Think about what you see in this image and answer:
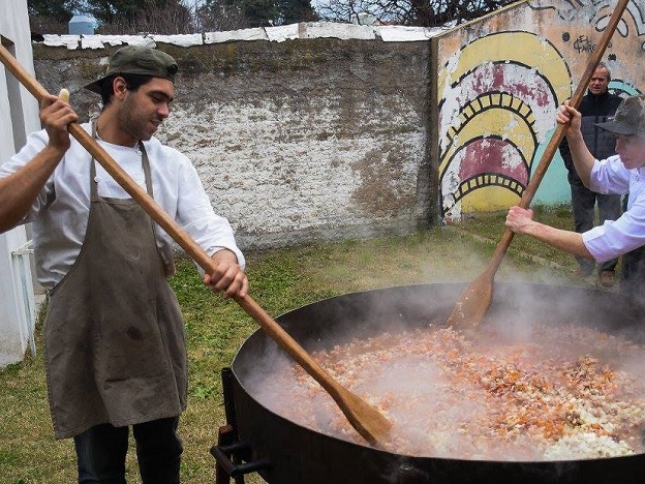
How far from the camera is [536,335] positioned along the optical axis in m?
3.47

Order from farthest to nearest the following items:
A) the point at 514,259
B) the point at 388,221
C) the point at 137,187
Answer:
the point at 388,221, the point at 514,259, the point at 137,187

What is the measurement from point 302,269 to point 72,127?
201 inches

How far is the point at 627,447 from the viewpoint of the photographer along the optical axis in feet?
7.44

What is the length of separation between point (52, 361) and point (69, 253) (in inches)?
15.7

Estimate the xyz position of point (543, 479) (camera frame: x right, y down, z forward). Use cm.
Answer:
(62, 66, 179)

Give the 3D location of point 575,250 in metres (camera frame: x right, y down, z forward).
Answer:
(1.21, 0.04, 3.06)

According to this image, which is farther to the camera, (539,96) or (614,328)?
(539,96)

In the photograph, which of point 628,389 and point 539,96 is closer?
point 628,389

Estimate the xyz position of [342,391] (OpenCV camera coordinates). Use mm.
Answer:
(71, 517, 2257)

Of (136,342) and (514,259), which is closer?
(136,342)

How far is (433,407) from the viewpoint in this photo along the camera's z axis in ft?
8.89

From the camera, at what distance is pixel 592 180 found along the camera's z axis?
3.63 metres

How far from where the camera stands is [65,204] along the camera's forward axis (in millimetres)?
2341

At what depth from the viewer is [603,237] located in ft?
9.72

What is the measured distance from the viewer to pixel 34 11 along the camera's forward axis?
89.2 ft

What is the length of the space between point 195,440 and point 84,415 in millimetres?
1632

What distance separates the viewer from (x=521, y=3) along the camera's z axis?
8.40 m

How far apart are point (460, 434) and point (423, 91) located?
6391 millimetres

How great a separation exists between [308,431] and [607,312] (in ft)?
6.71

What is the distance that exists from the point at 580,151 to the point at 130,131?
2467 mm

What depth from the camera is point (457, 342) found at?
3397 mm

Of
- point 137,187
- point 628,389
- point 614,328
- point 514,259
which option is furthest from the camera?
point 514,259
